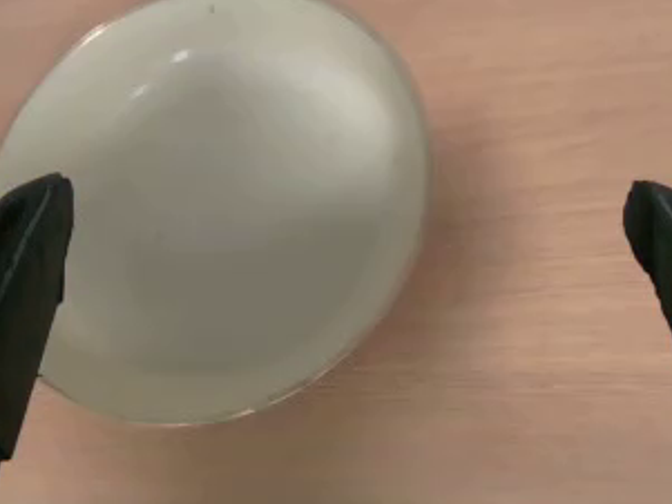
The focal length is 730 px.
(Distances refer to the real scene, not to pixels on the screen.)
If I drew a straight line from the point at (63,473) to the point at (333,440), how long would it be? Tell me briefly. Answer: Just about 3.7 inches.
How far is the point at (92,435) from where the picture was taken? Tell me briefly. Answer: Around 9.7 inches.
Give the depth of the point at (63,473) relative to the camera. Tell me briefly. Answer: 9.7 inches.
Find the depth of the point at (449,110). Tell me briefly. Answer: 10.1 inches from the camera.
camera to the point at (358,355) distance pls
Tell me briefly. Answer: Looks like 9.4 inches.
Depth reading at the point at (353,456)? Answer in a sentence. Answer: The depth is 9.0 inches.
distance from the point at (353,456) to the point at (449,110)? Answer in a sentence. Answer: I'd say 4.7 inches.
